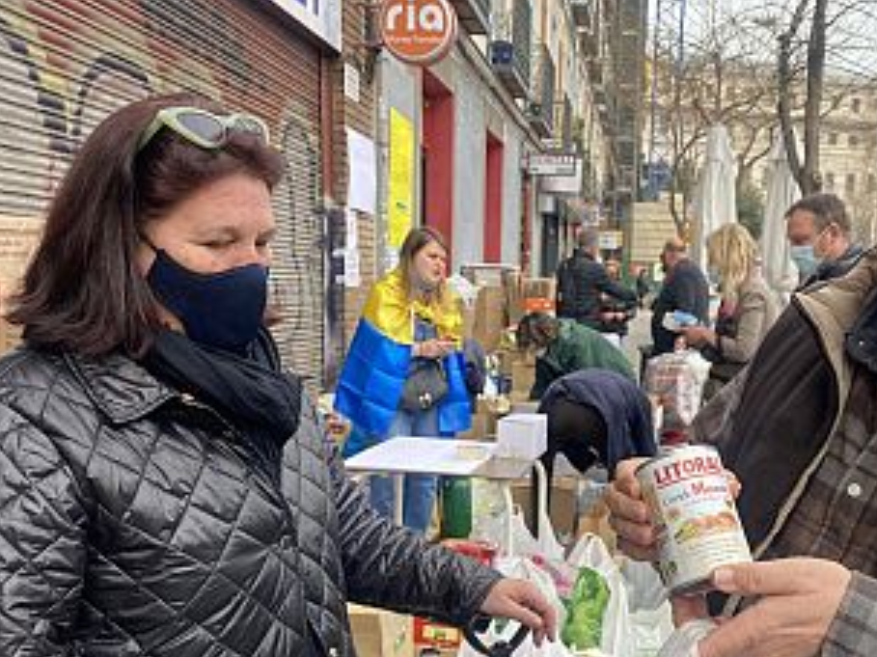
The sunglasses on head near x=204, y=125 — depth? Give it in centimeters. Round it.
125 cm
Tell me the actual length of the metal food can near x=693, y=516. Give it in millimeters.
107 mm
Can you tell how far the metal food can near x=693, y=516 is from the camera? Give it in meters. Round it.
1.05 m
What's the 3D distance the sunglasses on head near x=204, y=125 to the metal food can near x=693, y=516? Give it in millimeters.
580 mm
